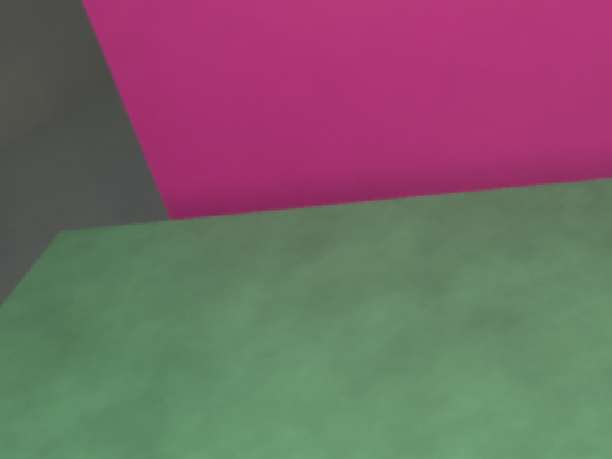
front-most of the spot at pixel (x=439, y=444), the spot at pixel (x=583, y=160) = spot at pixel (x=439, y=444)
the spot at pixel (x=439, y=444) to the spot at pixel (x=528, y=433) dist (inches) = 1.7
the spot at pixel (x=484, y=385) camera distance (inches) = 20.5
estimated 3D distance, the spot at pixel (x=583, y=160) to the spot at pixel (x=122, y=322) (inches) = 15.0
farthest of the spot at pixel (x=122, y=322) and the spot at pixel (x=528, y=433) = spot at pixel (x=122, y=322)
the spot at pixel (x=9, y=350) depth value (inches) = 26.5
